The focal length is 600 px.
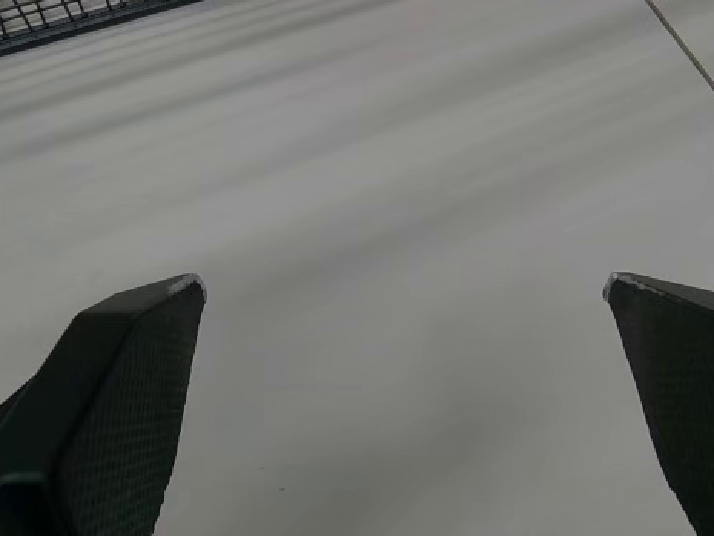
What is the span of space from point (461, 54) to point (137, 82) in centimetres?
12.3

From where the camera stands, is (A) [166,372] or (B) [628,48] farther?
(B) [628,48]

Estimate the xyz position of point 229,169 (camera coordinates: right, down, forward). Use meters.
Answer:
(-0.043, -0.033, 0.203)

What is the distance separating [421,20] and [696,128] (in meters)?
0.117

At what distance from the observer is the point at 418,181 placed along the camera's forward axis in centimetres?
20.6

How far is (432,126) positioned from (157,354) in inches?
6.29

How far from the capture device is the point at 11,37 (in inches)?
8.85

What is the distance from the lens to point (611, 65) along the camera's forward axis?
237mm

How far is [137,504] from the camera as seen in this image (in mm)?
74

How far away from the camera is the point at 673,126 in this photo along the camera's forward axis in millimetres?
229

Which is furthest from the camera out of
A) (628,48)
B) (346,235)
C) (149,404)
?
(628,48)

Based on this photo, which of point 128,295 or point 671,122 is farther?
point 671,122

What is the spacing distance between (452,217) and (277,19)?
10.5 cm

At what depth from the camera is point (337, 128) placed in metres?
0.212

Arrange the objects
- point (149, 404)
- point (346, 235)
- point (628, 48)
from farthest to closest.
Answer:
point (628, 48) → point (346, 235) → point (149, 404)

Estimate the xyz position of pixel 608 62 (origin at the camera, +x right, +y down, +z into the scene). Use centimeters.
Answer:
(10.3, -8.4, 23.8)

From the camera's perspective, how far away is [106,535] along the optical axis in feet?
0.216

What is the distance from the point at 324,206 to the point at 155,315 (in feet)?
0.399

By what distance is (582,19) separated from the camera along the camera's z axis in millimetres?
246

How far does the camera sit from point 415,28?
0.234m

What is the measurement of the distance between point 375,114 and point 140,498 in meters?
0.168

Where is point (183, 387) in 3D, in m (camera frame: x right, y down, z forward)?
(-0.027, 0.019, 0.094)
